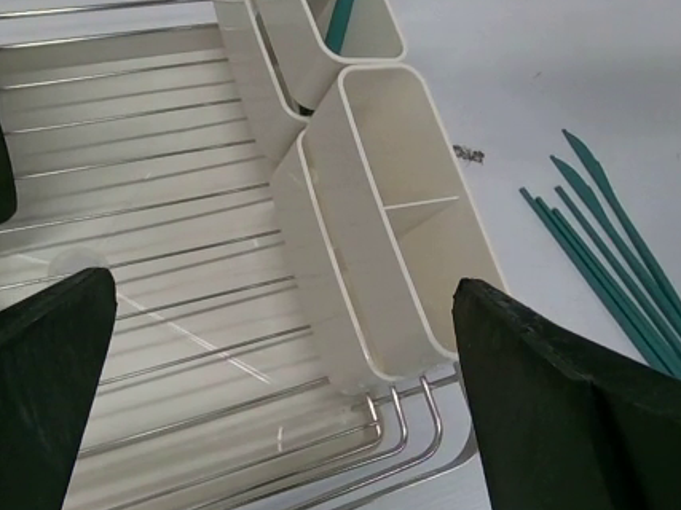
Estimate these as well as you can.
How far is the surface at (181,388) to the surface at (637,373)? I need it in inches. Just the number.
11.9
Let me check the distance from the surface at (163,332) to the surface at (145,174). I need it in inches. Just the number.
4.0
How far back is the surface at (163,332) relative to the surface at (519,329), as seen by the camera? I need it in inches. Just the number.
10.1
Distance, the surface at (519,329) to the surface at (498,376)? I need it in inches. Just the number.
0.5
Answer this for the image: the surface at (145,174) closer to the camera than the surface at (498,376)? Write 1 for yes and 0 for no.
0
Which one is less deep in the scene, the surface at (637,373) or the surface at (125,209)?
surface at (637,373)
